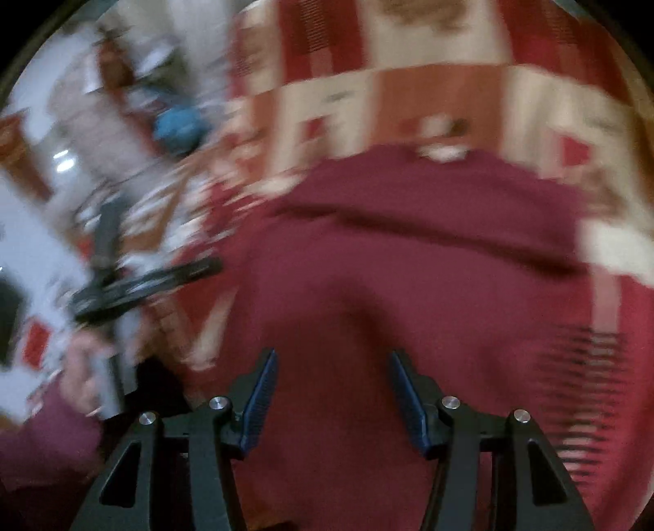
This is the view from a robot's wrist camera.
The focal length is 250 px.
Prompt: depth of the point at 300,100
Response: 0.447 meters

Prompt: Let me check the distance from the point at 188,235 to the point at 300,100.
Response: 0.396 meters

Prompt: does the point at 188,235 sit further than 0.26 meters away from the lens
Response: yes

Prompt: Which is nearer to us in this shot, the point at 228,196 or the point at 364,468?
Response: the point at 364,468

Prompt: If I drew a straight line from the point at 478,110 to the point at 536,319, how long would it be?
Response: 0.319 meters

Prompt: Let me know how far beyond the point at 536,319 the point at 506,164 sits along the viewing direction.
Response: 0.107 meters

Prompt: I want to know how far the point at 478,110 is from the camera.
Response: 0.253 meters

